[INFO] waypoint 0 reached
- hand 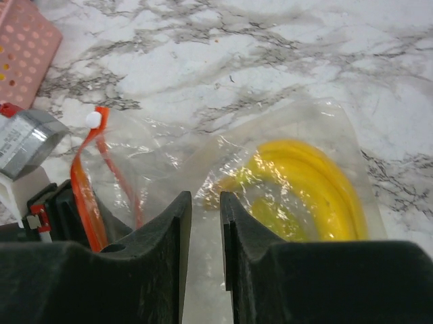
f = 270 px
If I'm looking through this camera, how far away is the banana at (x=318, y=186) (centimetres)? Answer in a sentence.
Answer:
I'd estimate 24.6 cm.
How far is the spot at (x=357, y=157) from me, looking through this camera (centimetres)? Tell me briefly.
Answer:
27.0 cm or so.
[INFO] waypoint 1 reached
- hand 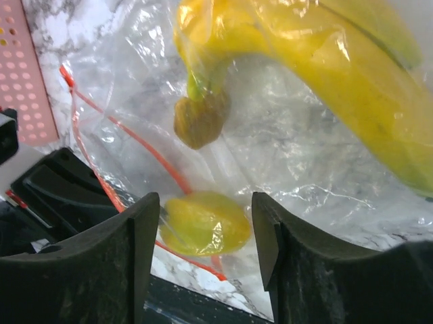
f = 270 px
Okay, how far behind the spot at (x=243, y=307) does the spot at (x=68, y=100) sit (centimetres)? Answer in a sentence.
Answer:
The spot at (x=68, y=100) is 9.2 cm farther back.
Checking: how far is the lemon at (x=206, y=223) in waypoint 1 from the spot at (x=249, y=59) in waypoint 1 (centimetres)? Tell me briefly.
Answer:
approx 13.5 cm
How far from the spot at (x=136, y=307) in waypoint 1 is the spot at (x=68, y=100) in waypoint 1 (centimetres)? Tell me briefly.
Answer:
roughly 37.2 cm
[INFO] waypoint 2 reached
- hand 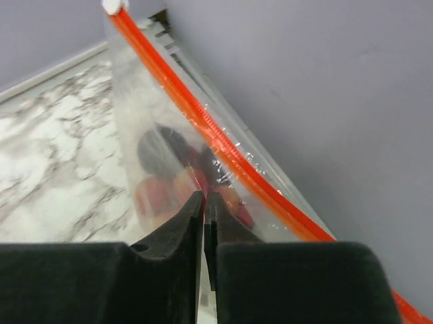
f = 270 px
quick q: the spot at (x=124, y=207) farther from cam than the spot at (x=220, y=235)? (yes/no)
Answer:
Yes
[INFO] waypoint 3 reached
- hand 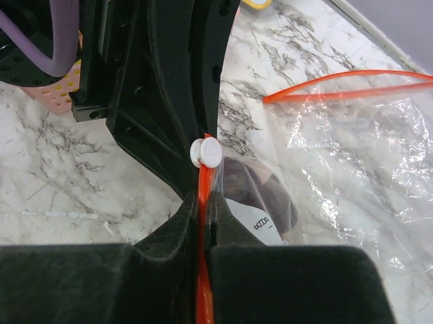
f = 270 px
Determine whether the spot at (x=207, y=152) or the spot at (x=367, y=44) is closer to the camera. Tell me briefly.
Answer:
Looks like the spot at (x=207, y=152).
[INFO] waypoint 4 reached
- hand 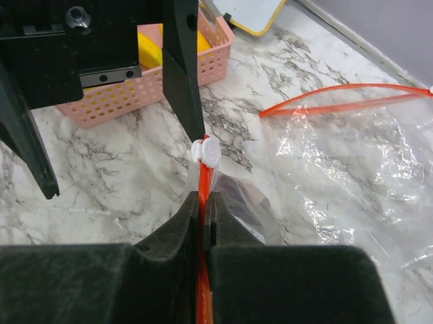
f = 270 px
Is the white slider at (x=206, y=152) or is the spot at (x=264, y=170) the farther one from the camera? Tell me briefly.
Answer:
The spot at (x=264, y=170), by depth.
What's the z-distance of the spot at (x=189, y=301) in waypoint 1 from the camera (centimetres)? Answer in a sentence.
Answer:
It's about 35.6 cm away.
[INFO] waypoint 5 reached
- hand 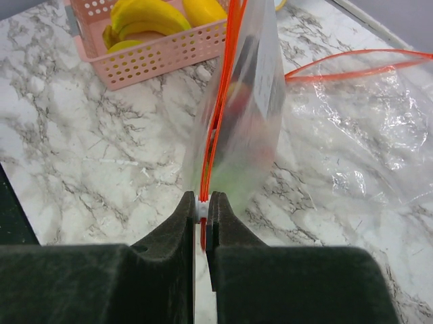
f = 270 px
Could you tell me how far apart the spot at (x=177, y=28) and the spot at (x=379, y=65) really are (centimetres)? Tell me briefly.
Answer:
Straight line: 38.3 cm.
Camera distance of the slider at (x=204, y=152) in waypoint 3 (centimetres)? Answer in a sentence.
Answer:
It's roughly 13.4 cm from the lens.
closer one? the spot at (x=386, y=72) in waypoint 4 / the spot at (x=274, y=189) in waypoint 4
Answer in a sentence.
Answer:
The spot at (x=274, y=189) in waypoint 4 is nearer the lens.
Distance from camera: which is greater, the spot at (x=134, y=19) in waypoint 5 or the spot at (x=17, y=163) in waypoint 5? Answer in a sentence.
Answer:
The spot at (x=134, y=19) in waypoint 5 is deeper.
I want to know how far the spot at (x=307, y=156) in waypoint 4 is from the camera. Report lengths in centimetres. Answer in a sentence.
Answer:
I'd say 41.8 cm.
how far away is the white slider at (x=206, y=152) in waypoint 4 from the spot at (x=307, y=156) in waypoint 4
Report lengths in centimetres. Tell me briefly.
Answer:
Estimated: 32.0 cm.
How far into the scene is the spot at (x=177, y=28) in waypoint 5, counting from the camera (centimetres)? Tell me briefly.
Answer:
About 46.3 cm.
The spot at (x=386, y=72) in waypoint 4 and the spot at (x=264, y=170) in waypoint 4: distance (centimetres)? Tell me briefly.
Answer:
Straight line: 31.6 cm.
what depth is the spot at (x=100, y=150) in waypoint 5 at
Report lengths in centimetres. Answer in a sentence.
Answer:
It's 43.1 cm away.
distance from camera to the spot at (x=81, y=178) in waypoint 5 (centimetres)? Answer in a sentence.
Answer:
The spot at (x=81, y=178) in waypoint 5 sits about 41.1 cm away.
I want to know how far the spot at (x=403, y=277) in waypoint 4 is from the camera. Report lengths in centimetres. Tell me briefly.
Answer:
34.7 cm, roughly.
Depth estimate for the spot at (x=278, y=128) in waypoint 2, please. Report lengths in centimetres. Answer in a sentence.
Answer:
The camera is 34.4 cm from the spot at (x=278, y=128) in waypoint 2.
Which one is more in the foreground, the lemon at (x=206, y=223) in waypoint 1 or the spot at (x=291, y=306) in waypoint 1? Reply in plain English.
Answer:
The spot at (x=291, y=306) in waypoint 1, by the look of it.
